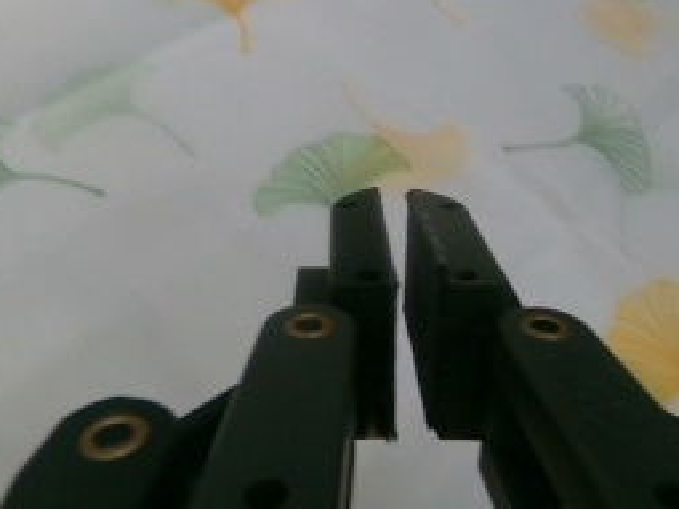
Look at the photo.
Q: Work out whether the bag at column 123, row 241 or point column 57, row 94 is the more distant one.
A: Point column 57, row 94 sits farther back.
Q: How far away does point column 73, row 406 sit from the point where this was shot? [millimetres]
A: Close to 157 mm.
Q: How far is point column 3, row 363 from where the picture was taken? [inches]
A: 6.4 in or so.
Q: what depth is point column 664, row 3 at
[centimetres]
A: 27.7 cm.
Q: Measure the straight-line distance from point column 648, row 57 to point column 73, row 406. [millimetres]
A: ~265 mm
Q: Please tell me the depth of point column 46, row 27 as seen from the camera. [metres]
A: Approximately 0.240 m.
